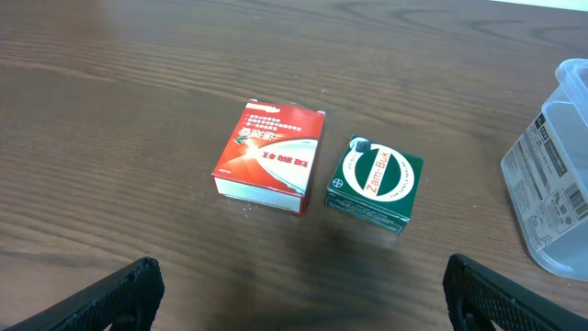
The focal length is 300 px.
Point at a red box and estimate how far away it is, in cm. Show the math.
Location: (262, 176)
Edges: (228, 142), (312, 163)
Size in pixels = √((312 − 228)² + (163 − 142)²) = 87 px
Real size ≈ 6.9 cm
Depth = focal length × real size / size in pixels = 300 × 6.9 / 87 = 23.8 cm
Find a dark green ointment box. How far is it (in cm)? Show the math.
Location: (374, 180)
Edges: (337, 167), (415, 198)
Size in pixels = √((415 − 337)² + (198 − 167)²) = 84 px
Real size ≈ 6.1 cm
Depth = focal length × real size / size in pixels = 300 × 6.1 / 84 = 21.8 cm
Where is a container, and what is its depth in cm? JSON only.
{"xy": [544, 165], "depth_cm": 20.4}
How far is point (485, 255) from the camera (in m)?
0.22
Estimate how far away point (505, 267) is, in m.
0.22
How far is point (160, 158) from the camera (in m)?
0.26
